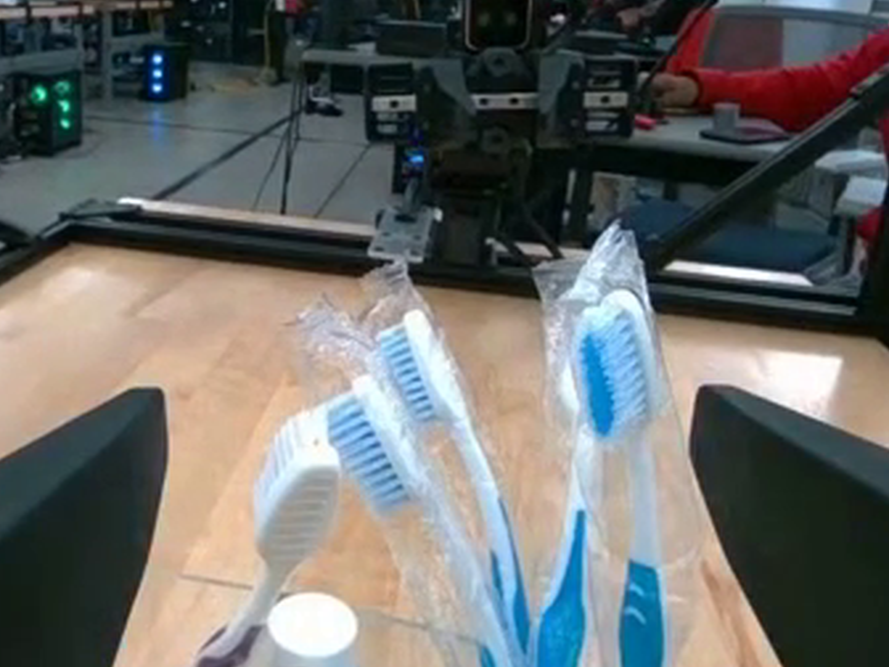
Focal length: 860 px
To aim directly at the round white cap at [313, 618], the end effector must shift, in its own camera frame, down.
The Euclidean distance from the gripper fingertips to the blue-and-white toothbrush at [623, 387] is 8.2 cm.
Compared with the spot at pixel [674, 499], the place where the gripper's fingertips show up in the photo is higher.
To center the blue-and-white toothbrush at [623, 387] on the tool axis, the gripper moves 4.7 cm right and 2.9 cm down.
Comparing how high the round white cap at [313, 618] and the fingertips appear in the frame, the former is lower.
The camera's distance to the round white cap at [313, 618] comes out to 21.3 cm.
